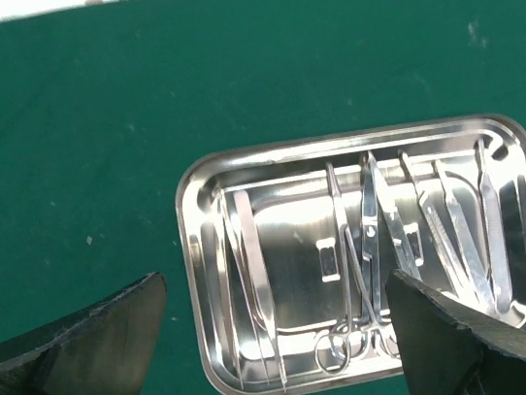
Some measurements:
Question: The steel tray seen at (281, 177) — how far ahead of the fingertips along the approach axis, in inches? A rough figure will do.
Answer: 4

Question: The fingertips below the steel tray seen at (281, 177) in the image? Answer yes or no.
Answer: Yes.

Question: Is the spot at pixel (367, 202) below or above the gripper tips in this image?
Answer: Above.

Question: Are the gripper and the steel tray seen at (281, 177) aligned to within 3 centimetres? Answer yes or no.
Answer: No.

